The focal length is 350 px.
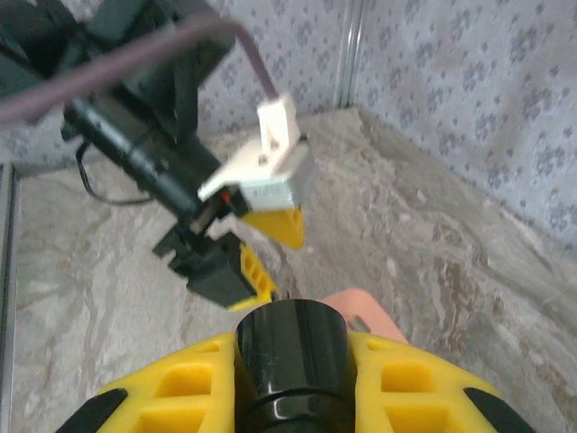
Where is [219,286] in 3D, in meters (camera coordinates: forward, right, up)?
(0.251, -0.050, -0.050)

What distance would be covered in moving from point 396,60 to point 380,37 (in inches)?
2.68

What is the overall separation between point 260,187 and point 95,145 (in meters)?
0.12

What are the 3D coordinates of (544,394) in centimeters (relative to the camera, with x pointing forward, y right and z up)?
(36.2, 26.5, -18.5)

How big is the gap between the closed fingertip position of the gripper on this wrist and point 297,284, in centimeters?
36.7

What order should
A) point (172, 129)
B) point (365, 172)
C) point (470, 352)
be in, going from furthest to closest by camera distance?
1. point (365, 172)
2. point (470, 352)
3. point (172, 129)

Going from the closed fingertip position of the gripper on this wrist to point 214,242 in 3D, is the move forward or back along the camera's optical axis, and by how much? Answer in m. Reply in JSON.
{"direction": "forward", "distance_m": 0.153}

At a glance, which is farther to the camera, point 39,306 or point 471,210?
point 471,210

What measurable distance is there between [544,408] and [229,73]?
0.73 meters

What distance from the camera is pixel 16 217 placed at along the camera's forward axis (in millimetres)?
529

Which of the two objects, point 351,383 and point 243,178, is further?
point 243,178

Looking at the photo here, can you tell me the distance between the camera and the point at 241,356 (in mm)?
75

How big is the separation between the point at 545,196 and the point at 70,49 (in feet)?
2.05

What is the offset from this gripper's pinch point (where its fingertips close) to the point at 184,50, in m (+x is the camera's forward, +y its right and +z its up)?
(0.107, -0.061, 0.130)

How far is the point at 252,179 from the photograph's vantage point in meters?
0.22

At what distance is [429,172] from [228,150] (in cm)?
38.6

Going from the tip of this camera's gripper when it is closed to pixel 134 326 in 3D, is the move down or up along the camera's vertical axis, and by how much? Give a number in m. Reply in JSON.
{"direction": "down", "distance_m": 0.090}

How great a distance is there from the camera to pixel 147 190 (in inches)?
10.04

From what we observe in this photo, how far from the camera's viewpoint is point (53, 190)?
1.898 ft

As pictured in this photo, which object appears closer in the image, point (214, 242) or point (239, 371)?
point (239, 371)

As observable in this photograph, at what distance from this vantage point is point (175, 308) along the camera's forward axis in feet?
1.38

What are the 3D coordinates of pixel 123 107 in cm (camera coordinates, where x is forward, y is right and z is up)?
(23.5, -11.1, 7.3)

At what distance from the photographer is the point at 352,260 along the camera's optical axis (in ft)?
1.61

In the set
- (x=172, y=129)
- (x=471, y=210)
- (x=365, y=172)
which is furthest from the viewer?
(x=365, y=172)

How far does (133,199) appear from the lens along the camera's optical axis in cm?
55.8

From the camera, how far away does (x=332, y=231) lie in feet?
1.75

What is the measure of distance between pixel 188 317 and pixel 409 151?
0.53 meters
